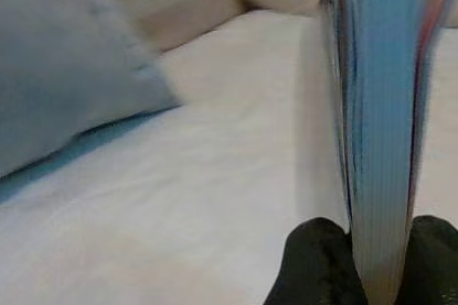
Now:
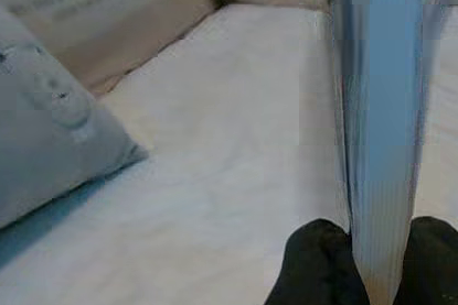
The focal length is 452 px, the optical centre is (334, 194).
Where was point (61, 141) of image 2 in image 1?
[127, 76]
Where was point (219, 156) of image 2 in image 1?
[236, 111]
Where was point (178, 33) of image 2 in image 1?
[209, 26]
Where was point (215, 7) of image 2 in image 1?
[242, 10]
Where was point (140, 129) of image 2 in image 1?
[176, 88]
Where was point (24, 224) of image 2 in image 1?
[92, 135]
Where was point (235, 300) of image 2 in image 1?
[241, 189]
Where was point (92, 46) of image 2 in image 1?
[141, 25]
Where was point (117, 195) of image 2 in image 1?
[159, 126]
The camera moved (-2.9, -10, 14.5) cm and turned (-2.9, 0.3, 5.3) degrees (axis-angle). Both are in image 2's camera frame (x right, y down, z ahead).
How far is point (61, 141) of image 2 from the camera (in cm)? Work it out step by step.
Match in image 1: (127, 76)
Lens distortion: small
Corrected for the turn = (127, 76) rotated by (2.9, -0.3, -5.3) degrees = (110, 71)
Disparity in y = 71 − 141 = -70 px
Pixels from centre = 71 − 194 = -123 px
Depth = (focal length × move down − pixels from centre × move ahead) / disparity = (452 × (-10) − (-123) × 14.5) / (-70) = (-4520 − (-1783.5)) / (-70) = -2736.5 / (-70) = 39.1 cm
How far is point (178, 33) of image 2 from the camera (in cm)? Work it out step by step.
Match in image 1: (209, 26)
Lens distortion: small
Corrected for the turn = (209, 26) rotated by (2.9, -0.3, -5.3) degrees = (188, 12)
Disparity in y = 12 − 33 = -21 px
Pixels from centre = 12 − 194 = -182 px
Depth = (focal length × move down − pixels from centre × move ahead) / disparity = (452 × (-10) − (-182) × 14.5) / (-21) = (-4520 − (-2639)) / (-21) = -1881 / (-21) = 89.6 cm
